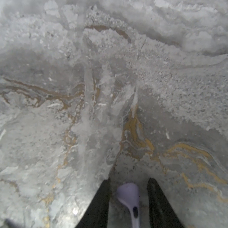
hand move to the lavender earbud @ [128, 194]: 1 millimetre right; 6 millimetres down; 2 millimetres back
